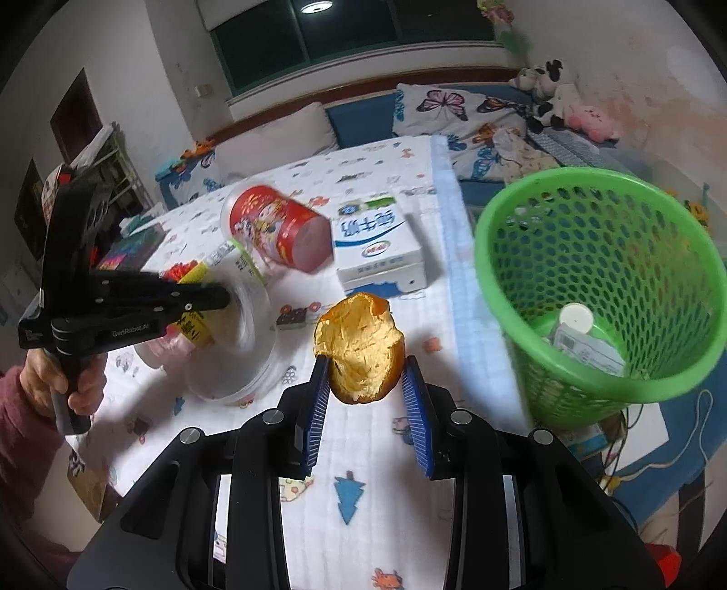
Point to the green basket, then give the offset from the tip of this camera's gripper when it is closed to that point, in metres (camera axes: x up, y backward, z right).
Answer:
(591, 218), offset (0.129, -0.125, 0.278)

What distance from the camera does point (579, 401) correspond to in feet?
0.542

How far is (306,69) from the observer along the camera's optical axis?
57.65 inches

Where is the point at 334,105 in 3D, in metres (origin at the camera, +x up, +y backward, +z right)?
(0.905, -1.128, -0.152)

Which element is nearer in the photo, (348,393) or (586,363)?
(348,393)

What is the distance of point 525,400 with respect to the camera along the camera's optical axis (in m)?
0.139

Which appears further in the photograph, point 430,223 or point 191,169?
point 191,169

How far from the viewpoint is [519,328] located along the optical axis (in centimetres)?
15.8

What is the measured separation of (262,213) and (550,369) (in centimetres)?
27.2

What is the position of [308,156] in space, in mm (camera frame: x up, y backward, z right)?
(604, -1117, -252)

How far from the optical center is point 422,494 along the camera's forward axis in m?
0.120

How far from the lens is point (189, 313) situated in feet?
0.715

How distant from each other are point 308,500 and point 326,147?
1.274 m

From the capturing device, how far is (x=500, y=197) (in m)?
0.252

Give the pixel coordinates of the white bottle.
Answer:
(577, 317)

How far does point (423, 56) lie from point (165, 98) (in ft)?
5.545

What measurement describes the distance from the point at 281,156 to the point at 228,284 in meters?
1.118

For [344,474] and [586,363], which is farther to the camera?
[586,363]

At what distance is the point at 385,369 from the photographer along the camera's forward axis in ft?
0.365
